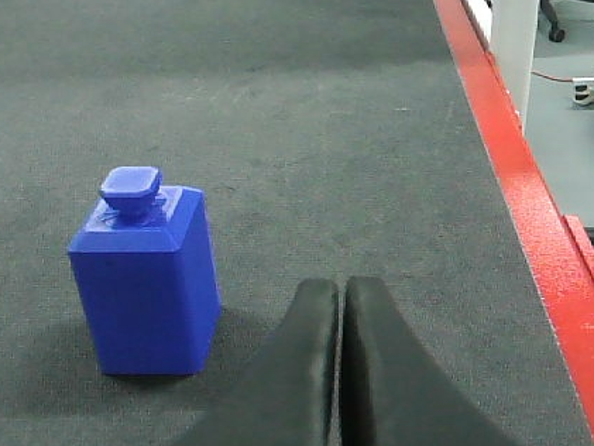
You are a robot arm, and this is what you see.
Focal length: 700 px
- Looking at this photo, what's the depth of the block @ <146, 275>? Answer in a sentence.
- The block @ <146, 275> sits about 287 mm away.
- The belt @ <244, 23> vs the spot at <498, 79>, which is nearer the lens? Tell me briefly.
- The spot at <498, 79>, by the look of it.
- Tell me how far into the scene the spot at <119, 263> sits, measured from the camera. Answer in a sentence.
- The spot at <119, 263> sits about 285 mm away.
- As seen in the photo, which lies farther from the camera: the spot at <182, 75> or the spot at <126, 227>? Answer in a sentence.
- The spot at <182, 75> is deeper.
